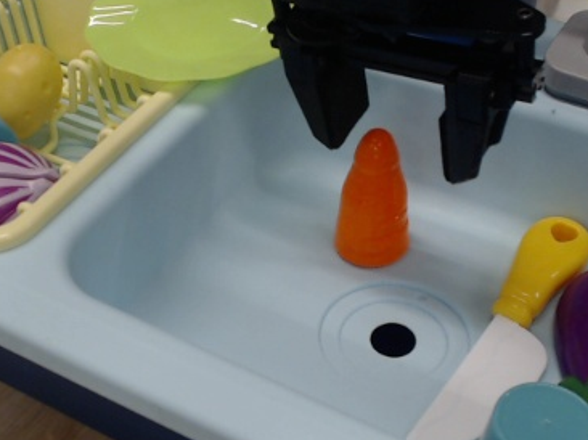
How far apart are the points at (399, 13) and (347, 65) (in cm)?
5.8
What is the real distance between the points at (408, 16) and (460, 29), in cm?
1.7
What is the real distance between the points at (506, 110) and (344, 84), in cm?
6.1
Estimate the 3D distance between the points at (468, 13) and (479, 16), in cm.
0.4
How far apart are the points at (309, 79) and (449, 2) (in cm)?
5.9
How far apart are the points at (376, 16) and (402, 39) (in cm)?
2.3
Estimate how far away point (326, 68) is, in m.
0.348
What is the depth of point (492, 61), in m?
0.305
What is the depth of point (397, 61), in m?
0.329
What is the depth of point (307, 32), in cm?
33.7
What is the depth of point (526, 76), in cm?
30.5
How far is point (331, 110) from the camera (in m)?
0.360
